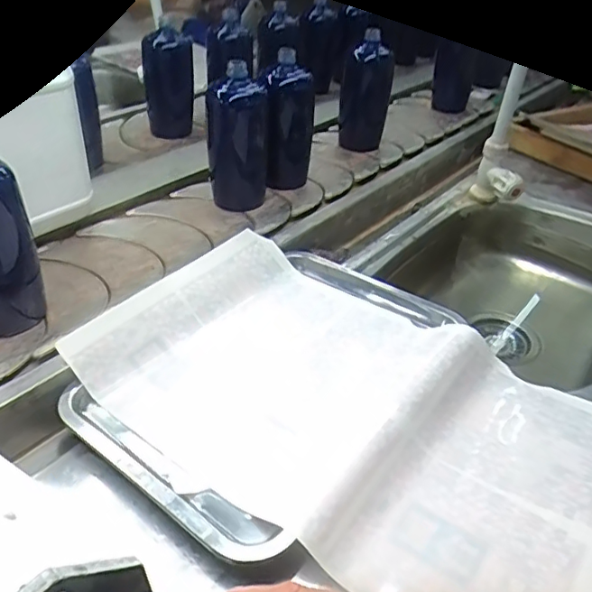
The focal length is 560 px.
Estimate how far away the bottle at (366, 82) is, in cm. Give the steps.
Edge pixels: (376, 27), (355, 151)
Actual span ~ 22.6 cm
Span in the image = sqrt((376 - 355)**2 + (151 - 27)**2) = 126 px
Distance = focal length * actual span / span in the image = 560 * 22.6 / 126 = 100.4 cm
